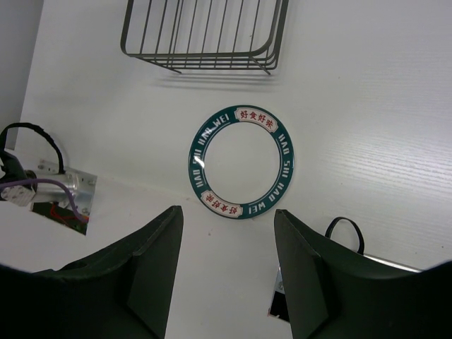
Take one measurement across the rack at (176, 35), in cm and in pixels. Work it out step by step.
Actual span ≈ 25.8 cm
Edge pixels: (121, 37), (282, 37)
Span in pixels = 282 - 121 = 161 px
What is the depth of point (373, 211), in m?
0.362
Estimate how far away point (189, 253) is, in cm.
47.2
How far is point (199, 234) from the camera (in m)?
0.466
